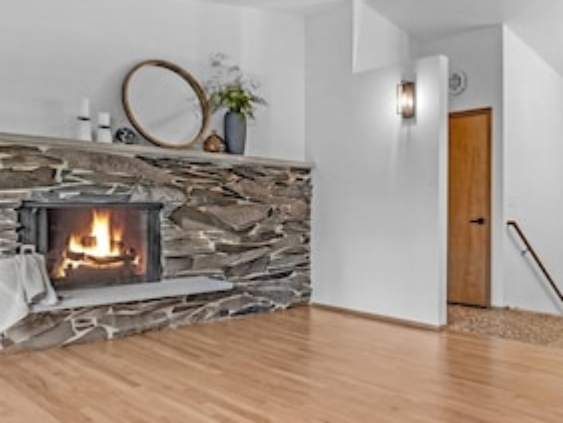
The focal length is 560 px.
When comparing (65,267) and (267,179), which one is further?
(267,179)

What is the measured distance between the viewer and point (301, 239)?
5.89m

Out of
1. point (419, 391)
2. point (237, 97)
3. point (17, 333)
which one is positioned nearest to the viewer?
point (419, 391)

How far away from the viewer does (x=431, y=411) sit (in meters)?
2.73

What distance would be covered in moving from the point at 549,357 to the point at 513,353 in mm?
255

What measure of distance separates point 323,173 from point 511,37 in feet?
7.96

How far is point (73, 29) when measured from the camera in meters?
4.88

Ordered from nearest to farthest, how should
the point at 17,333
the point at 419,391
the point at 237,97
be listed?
the point at 419,391 < the point at 17,333 < the point at 237,97

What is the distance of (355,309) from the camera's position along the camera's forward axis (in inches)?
214

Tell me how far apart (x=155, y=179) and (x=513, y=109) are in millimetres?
3580

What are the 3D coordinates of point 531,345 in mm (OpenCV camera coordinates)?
(1905, 1020, 3948)

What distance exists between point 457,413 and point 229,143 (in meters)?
3.45

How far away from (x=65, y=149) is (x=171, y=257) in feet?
3.96

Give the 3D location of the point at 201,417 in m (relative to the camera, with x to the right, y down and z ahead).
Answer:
(-0.37, 1.03, 2.85)

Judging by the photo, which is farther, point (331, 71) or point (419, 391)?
point (331, 71)

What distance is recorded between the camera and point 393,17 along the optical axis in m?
5.83

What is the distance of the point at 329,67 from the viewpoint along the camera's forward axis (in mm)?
5776

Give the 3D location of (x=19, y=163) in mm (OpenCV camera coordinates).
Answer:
(-1810, -328, 4462)

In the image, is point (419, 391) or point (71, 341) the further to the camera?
point (71, 341)

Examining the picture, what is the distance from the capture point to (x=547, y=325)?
14.9 feet

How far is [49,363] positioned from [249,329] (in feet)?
4.94

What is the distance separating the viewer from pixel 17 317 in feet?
13.8

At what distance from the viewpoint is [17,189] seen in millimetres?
4455
